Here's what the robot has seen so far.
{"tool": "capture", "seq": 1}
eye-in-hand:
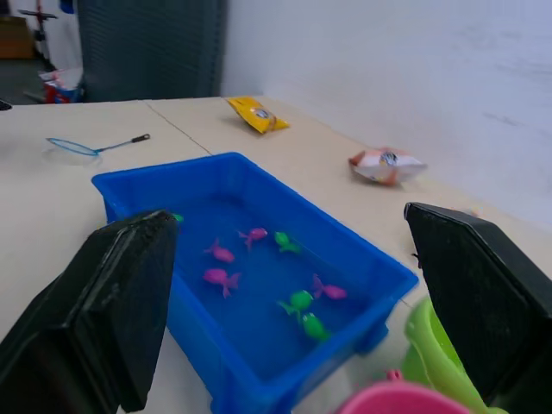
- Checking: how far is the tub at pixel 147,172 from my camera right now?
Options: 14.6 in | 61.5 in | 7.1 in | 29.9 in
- 14.6 in
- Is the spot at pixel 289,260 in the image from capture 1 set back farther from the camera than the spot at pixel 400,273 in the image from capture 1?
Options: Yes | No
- Yes
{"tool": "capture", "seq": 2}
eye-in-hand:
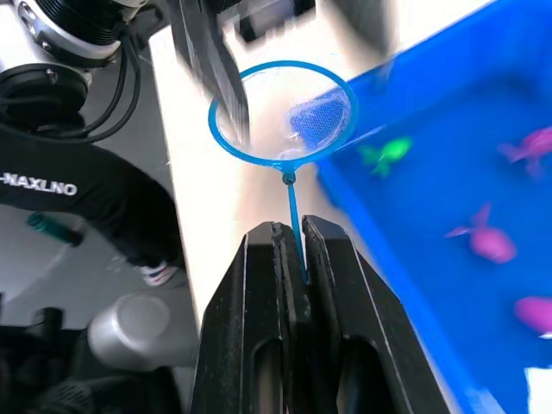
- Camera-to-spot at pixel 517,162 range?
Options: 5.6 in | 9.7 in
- 9.7 in
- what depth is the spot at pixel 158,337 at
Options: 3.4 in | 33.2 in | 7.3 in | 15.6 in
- 15.6 in
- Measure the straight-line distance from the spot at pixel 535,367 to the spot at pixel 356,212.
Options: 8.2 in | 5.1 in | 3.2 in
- 5.1 in
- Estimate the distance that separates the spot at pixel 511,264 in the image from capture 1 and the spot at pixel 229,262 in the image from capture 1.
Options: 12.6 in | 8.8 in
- 12.6 in
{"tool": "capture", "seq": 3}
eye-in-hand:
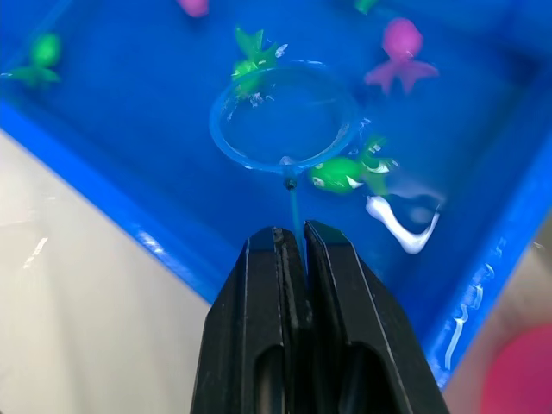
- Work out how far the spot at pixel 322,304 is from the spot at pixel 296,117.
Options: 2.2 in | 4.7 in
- 4.7 in
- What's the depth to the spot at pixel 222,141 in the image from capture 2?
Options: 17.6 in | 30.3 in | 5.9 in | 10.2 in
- 5.9 in
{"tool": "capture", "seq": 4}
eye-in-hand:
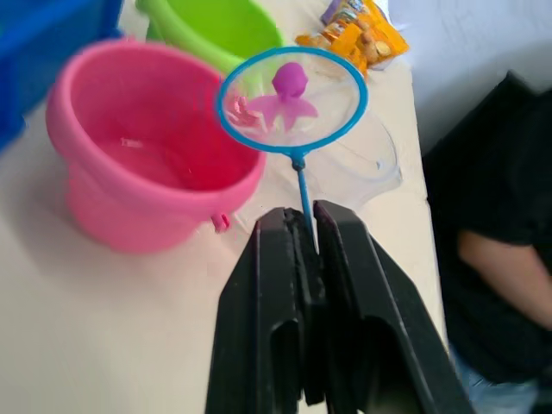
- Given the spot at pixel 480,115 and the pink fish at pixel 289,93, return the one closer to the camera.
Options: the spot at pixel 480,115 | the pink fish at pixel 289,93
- the pink fish at pixel 289,93
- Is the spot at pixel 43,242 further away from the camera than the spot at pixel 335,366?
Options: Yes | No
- Yes
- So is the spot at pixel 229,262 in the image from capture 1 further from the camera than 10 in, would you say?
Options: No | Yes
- Yes
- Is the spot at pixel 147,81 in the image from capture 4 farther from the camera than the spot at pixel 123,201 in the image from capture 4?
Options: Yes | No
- Yes
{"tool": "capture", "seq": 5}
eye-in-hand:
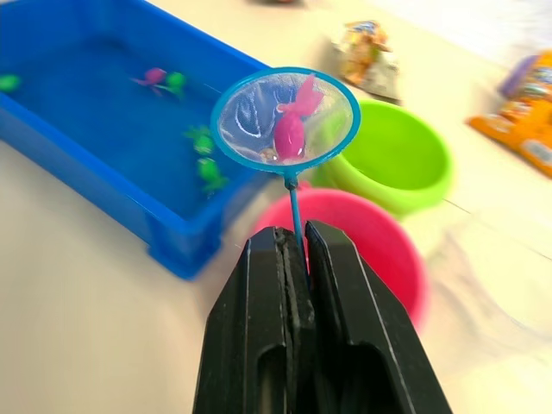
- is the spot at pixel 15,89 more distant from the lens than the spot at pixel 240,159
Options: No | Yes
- Yes
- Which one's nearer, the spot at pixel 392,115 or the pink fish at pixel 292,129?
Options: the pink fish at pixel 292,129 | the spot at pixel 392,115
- the pink fish at pixel 292,129
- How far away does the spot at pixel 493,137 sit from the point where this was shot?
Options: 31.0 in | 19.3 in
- 19.3 in
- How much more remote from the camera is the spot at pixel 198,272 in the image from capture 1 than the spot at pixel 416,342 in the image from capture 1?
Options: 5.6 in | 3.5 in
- 3.5 in
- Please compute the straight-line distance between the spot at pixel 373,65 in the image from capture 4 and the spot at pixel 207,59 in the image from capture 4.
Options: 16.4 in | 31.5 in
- 16.4 in
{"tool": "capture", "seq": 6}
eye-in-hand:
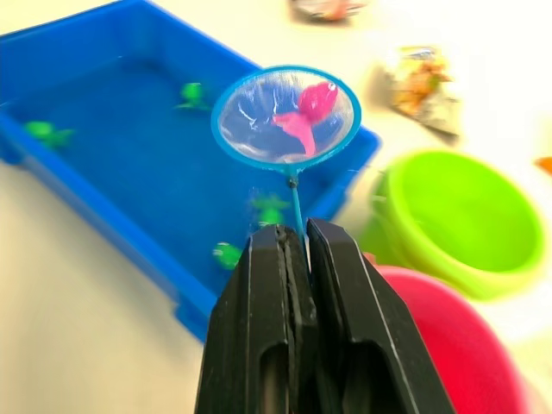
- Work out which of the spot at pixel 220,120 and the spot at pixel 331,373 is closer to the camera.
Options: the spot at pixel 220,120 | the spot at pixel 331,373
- the spot at pixel 331,373
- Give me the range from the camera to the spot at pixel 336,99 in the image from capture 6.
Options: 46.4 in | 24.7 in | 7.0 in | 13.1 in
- 7.0 in
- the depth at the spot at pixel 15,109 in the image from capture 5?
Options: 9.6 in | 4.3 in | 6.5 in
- 9.6 in
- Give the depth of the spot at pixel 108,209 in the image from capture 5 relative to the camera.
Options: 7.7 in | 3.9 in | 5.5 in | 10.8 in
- 10.8 in
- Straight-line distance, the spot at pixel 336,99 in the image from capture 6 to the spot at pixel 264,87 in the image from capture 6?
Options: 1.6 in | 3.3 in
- 1.6 in
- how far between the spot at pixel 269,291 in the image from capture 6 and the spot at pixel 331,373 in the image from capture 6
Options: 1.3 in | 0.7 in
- 0.7 in
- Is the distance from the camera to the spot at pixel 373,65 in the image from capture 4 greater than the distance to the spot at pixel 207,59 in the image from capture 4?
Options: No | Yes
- Yes
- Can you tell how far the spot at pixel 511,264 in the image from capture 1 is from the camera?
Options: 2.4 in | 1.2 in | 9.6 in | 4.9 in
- 2.4 in
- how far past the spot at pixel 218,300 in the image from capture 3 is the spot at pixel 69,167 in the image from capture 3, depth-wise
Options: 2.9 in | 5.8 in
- 2.9 in
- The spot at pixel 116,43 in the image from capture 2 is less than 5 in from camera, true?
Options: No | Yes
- No
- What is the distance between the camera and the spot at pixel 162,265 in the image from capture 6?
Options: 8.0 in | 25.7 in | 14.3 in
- 8.0 in
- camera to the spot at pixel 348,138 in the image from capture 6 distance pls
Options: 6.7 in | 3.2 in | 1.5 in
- 6.7 in
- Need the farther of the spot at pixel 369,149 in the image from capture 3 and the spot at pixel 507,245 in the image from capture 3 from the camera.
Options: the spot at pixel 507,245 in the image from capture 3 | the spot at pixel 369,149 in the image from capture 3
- the spot at pixel 369,149 in the image from capture 3
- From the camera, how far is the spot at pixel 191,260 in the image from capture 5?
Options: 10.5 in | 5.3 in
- 10.5 in
